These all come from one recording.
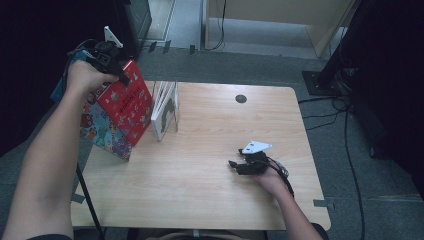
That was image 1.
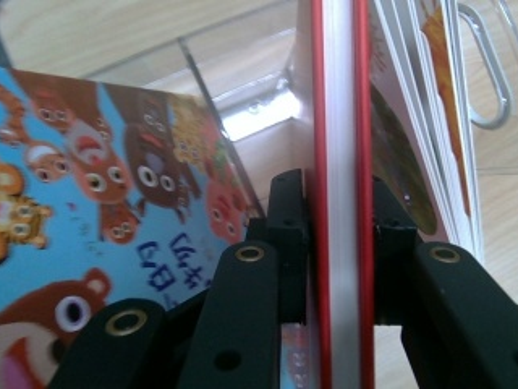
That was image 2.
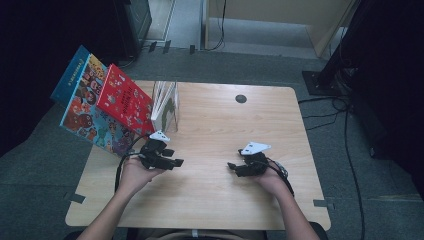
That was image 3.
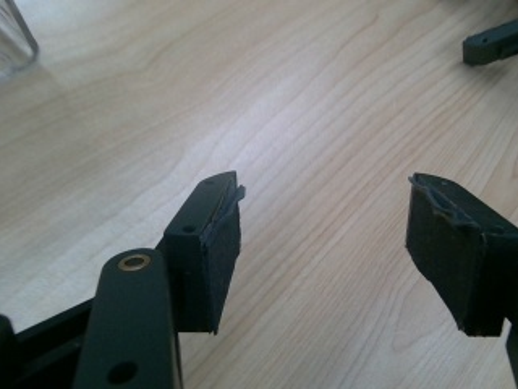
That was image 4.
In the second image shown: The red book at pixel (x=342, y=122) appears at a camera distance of 0.074 m.
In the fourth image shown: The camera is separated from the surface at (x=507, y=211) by 0.186 m.
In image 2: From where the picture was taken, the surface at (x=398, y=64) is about 0.179 m away.
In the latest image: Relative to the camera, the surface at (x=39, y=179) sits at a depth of 0.154 m.
